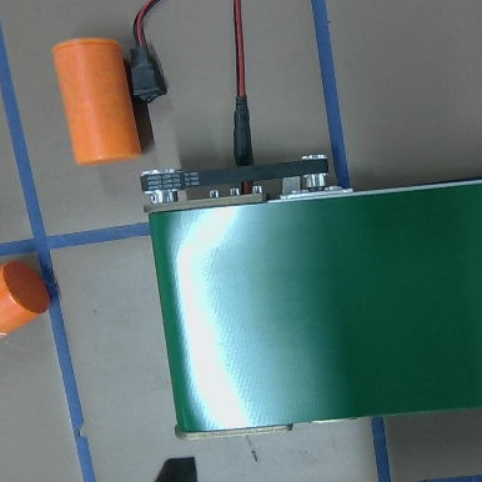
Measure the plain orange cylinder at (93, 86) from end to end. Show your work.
Physical size ≈ 8.2 cm
Edges: (84, 38), (108, 161)
Size in pixels = √((108 − 84)² + (161 − 38)²) = 125 px
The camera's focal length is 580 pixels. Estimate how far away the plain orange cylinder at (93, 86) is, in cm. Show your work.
Depth = focal length × physical size ÷ size in pixels = 580 × 8.2 ÷ 125 = 38.0 cm
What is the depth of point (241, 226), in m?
0.371
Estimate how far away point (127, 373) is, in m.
0.464
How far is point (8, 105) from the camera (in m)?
0.436
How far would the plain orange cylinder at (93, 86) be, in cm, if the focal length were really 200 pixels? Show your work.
Depth = focal length × physical size ÷ size in pixels = 200 × 8.2 ÷ 125 = 13.1 cm
